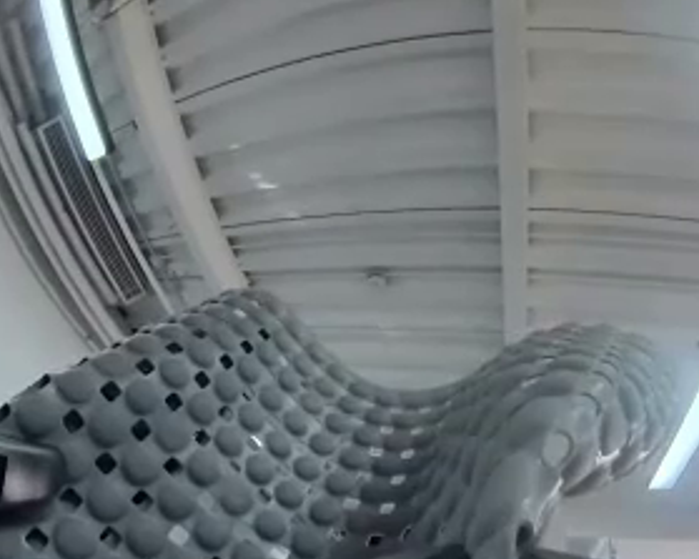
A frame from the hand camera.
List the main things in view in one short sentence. A grey bumpy sheet with holes, a ribbed ceiling with beams, bright light fixtures and a long vent grille are in view.
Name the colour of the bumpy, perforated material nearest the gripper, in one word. Grey
Distance from camera: which is greater, the mat located at (249, 442) or the surface at (146, 287)? surface at (146, 287)
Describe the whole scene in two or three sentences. The camera looks up towards a pale, ribbed ceiling with beams and bright lights. A grey, flexible-looking sheet covered in rounded bumps and small holes curves across the lower part of the view. A long slatted grille runs along the upper left side, and part of a dark object shows at the left edge.
